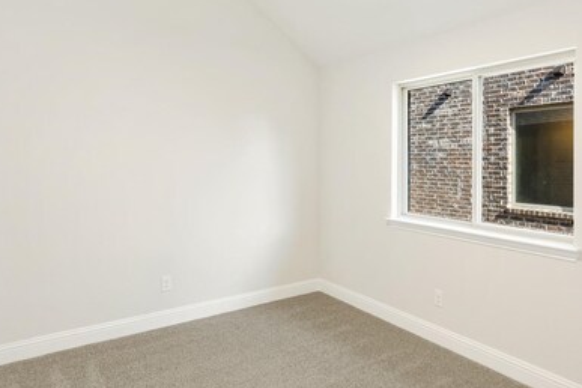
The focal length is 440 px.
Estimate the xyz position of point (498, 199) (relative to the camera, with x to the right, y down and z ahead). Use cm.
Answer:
(149, 4, 299)

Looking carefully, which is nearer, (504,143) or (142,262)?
(504,143)

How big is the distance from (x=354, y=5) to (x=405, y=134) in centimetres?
114

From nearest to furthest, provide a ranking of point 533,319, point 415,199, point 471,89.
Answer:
point 533,319 < point 471,89 < point 415,199

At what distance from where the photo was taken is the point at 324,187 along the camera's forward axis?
4.51 metres

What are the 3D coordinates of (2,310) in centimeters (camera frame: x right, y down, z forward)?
(-188, 75, 329)

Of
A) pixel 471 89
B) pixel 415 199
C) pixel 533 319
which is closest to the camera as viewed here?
pixel 533 319

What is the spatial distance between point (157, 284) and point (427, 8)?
299cm

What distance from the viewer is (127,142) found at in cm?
359

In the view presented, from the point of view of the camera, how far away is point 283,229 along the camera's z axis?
439 centimetres

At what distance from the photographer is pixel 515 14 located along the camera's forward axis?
252 cm

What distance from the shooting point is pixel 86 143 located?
3448mm

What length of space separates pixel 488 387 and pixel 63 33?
368 cm

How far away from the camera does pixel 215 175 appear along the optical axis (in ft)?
13.1

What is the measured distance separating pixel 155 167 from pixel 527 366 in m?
3.02

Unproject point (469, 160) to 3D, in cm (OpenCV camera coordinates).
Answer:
(135, -25, 315)

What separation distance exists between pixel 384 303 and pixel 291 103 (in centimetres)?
207

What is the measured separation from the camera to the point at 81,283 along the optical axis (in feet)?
11.6

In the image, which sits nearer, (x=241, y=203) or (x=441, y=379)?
(x=441, y=379)

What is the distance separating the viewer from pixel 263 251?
4.29m

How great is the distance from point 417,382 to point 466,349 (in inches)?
20.5

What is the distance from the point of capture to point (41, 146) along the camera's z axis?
3.30m

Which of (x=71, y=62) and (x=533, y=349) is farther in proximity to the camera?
(x=71, y=62)
